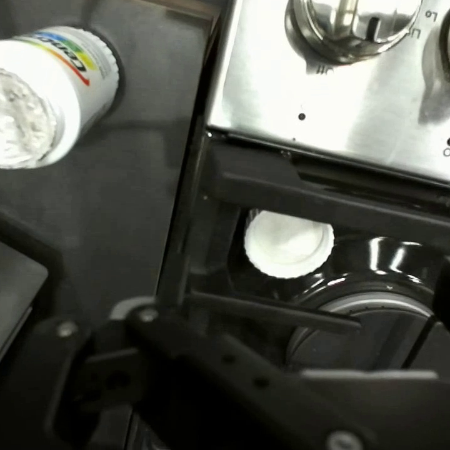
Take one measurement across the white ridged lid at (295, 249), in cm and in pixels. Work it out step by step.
Physical span ≈ 4.8 cm
Edges: (244, 238), (328, 256)
Span in pixels = √((328 - 244)² + (256 - 238)²) = 86 px
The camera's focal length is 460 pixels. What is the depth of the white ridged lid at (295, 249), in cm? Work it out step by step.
Distance from the camera = focal length · physical span / span in pixels = 460 · 4.8 / 86 = 25.7 cm
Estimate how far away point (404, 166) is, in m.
0.214
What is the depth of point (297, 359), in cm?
29.2
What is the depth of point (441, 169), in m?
0.217
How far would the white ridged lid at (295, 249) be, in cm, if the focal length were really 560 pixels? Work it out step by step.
Distance from the camera = focal length · physical span / span in pixels = 560 · 4.8 / 86 = 31.3 cm
